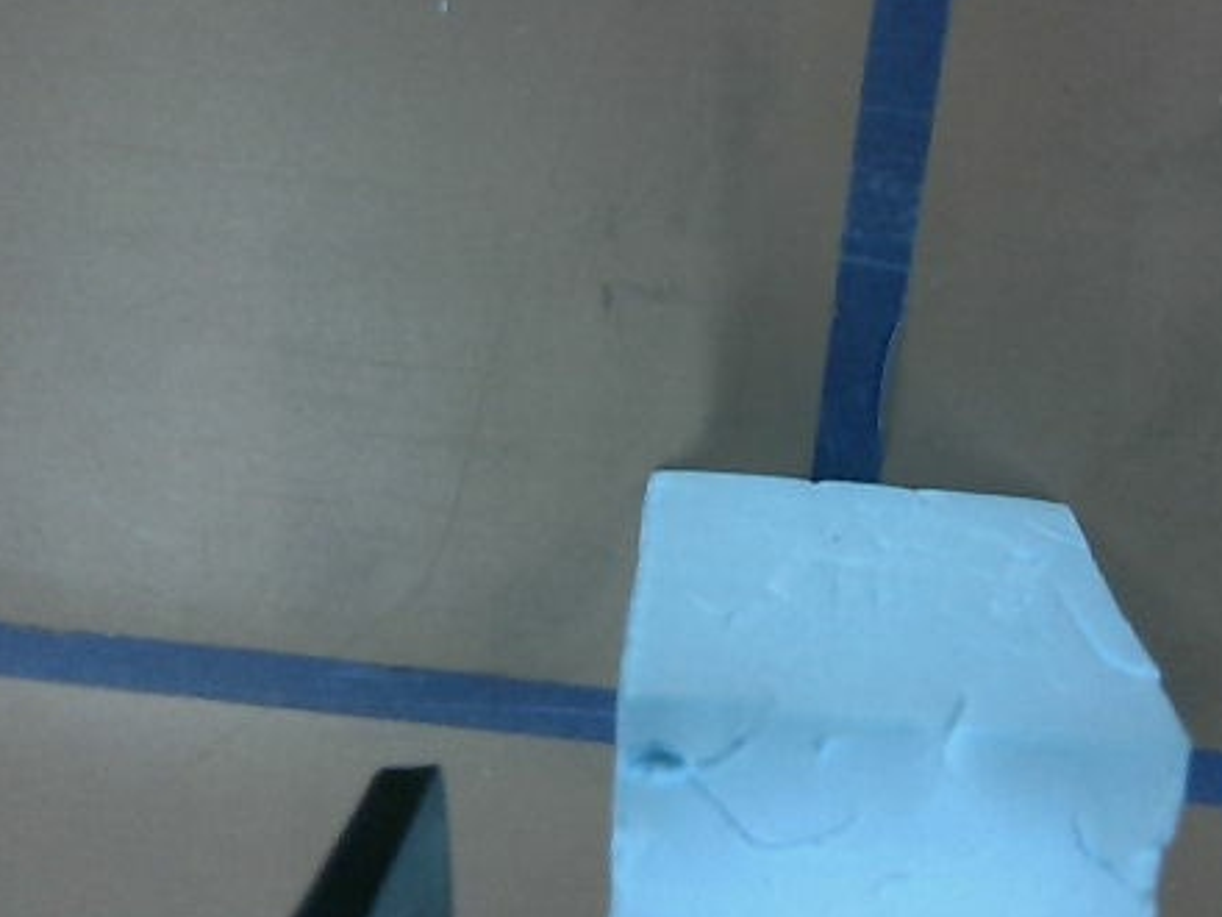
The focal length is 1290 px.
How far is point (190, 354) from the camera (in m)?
0.18
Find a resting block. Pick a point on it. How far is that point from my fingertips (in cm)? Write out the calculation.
Where the fingertips would meet: at (832, 791), depth ≈ 16.0 cm
Resting block: at (906, 746), depth ≈ 13.3 cm
Forward = object depth - fingertip depth = 13.3 - 16.0 = -2.7 cm
Right of the fingertips ≈ 0.6 cm
Down from the fingertips ≈ -1.4 cm
Distance = √(forward² + right² + down²) = √((-2.7)² + 0.6² + (-1.4)²) = 3.1 cm
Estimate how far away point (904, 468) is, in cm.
18.7
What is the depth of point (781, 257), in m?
0.18
